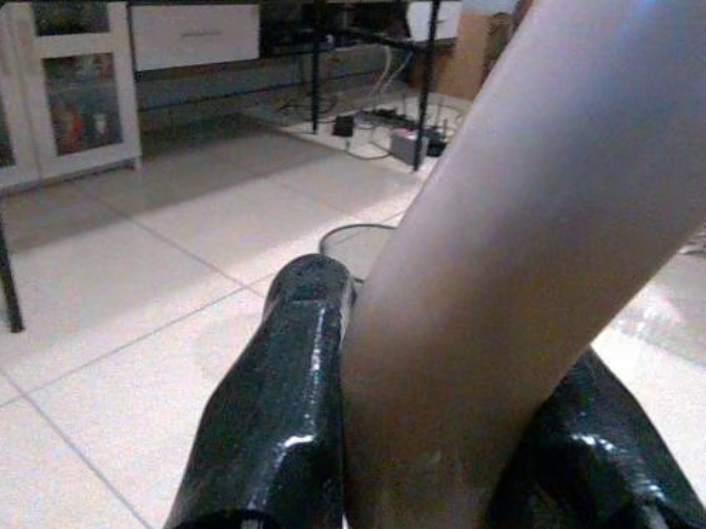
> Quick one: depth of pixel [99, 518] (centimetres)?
It's roughly 82.0 cm from the lens.
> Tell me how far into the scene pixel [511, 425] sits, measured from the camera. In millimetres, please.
It's roughly 61 mm from the lens.
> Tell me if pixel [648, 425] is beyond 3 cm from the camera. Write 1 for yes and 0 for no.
1
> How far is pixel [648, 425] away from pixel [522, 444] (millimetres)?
Just about 13 mm.
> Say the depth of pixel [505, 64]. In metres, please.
Close to 0.062 m.
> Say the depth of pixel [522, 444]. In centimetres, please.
Depth: 6.2 cm.
